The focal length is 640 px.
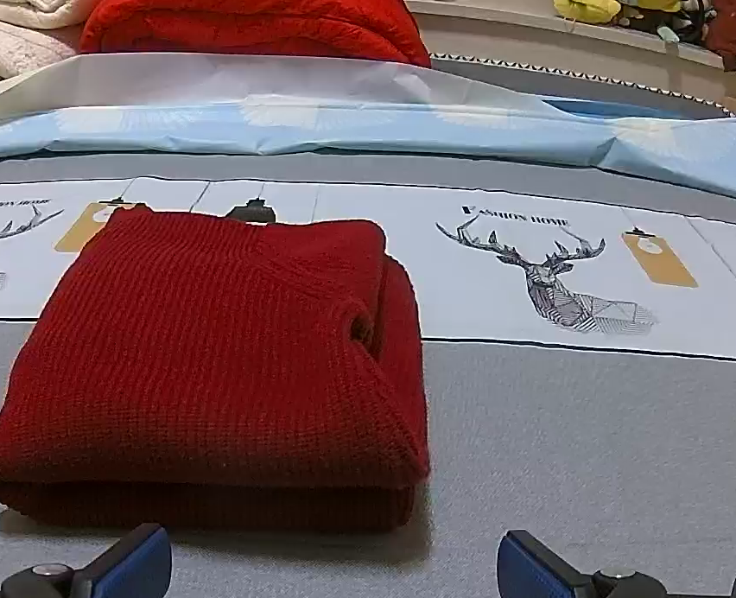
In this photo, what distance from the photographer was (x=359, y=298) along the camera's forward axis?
0.393m

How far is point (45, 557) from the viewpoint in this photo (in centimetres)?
31.0

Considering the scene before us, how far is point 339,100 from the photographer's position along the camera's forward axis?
3.308ft

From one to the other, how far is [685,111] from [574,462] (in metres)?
1.225

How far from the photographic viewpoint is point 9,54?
0.933 m

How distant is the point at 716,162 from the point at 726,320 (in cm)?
47.1

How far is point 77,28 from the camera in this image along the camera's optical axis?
1.017 m

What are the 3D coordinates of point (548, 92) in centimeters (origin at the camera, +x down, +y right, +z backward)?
(-42.9, 36.8, -124.6)

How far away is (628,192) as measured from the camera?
843mm

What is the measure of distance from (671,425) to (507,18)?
1247 millimetres

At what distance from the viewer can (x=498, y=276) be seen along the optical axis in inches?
23.96

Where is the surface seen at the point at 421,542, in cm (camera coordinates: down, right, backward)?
(13.6, 3.1, -34.5)

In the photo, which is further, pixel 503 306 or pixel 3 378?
pixel 503 306

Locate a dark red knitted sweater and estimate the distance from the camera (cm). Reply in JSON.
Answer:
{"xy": [212, 377], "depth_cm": 32.8}

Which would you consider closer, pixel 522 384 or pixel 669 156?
pixel 522 384

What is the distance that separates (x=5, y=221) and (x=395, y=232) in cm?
45.5

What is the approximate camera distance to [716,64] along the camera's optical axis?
1.411 m

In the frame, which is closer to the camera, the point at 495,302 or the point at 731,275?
the point at 495,302
